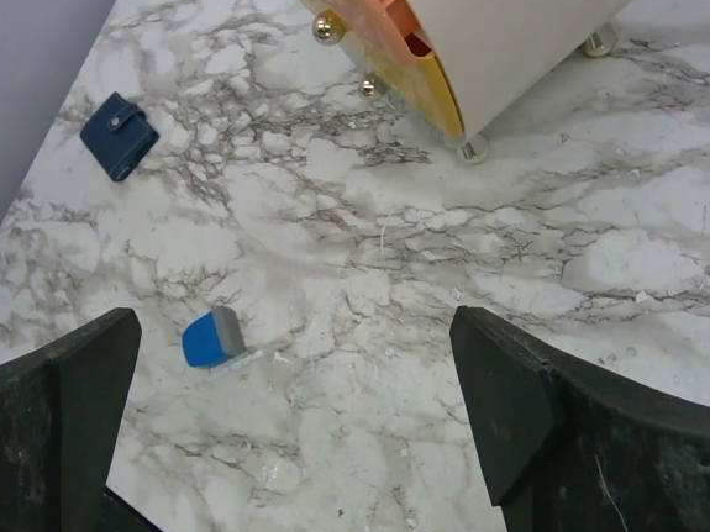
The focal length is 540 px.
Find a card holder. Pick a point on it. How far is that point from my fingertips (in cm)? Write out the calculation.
Where the fingertips would meet: at (295, 319), depth ≈ 14.9 cm
Card holder: at (119, 133), depth ≈ 62.5 cm
Forward = object depth − fingertip depth = 62.5 − 14.9 = 47.6 cm
Right of the fingertips ≈ -22.9 cm
Down from the fingertips ≈ -15.8 cm
Total distance = √(forward² + right² + down²) = √(47.6² + (-22.9)² + (-15.8)²) = 55.1 cm
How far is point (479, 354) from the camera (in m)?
0.129
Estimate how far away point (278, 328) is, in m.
0.466
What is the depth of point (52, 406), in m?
0.099
